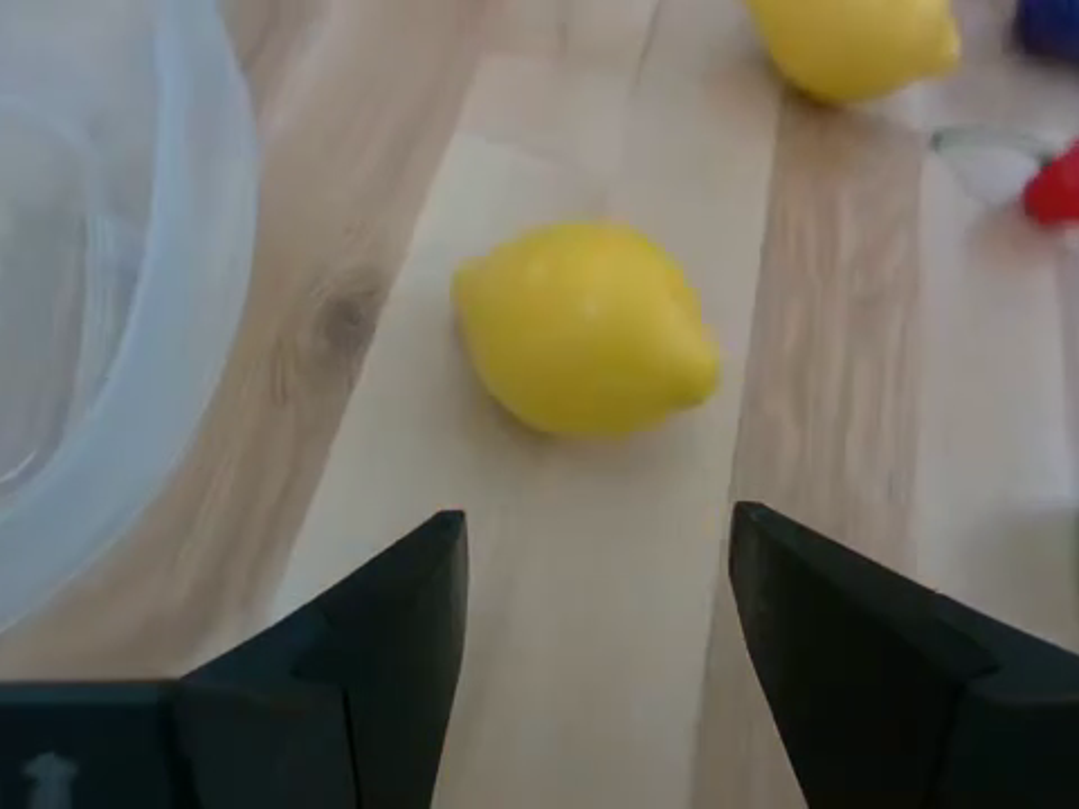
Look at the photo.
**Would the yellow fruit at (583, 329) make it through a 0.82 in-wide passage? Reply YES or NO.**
NO

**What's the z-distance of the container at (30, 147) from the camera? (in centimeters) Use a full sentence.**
Relative to the camera, the container at (30, 147) sits at a depth of 16.6 cm.

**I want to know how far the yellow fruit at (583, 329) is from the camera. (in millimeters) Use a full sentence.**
The yellow fruit at (583, 329) has a depth from the camera of 139 mm.

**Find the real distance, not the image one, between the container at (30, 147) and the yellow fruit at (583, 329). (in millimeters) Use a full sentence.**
From the container at (30, 147) to the yellow fruit at (583, 329) it is 136 mm.

